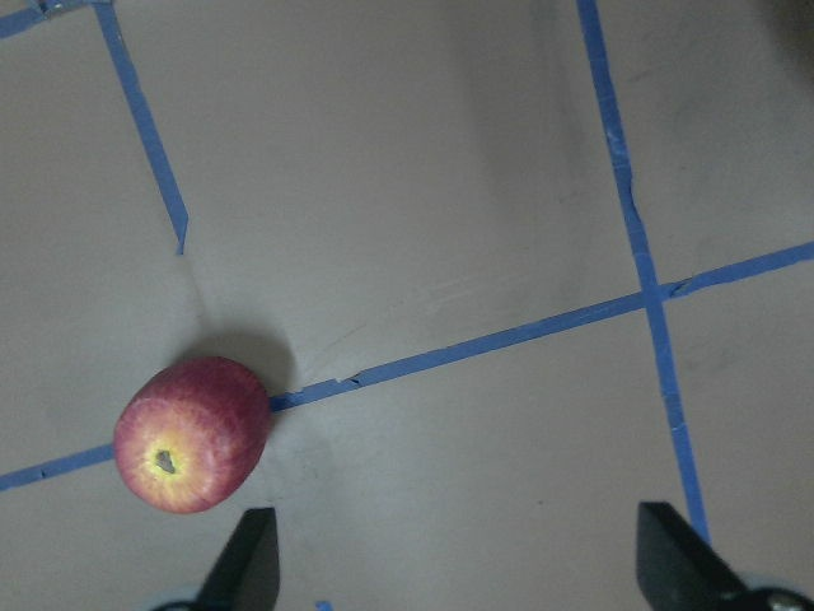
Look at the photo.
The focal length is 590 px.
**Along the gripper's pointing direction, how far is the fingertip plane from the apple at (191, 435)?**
~12.5 centimeters.

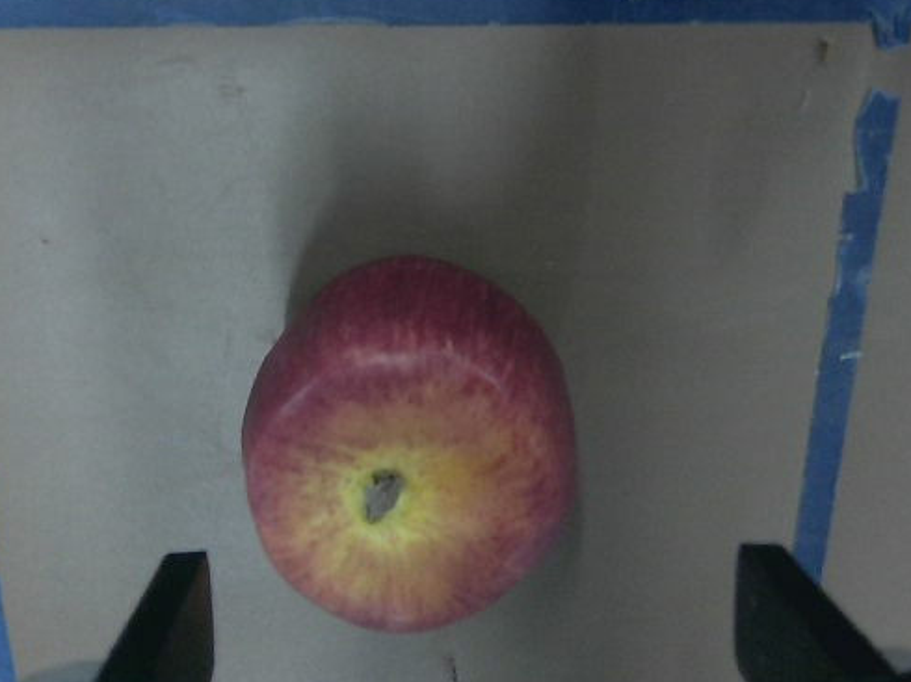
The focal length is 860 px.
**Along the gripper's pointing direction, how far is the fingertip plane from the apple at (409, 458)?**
~1.6 centimeters.

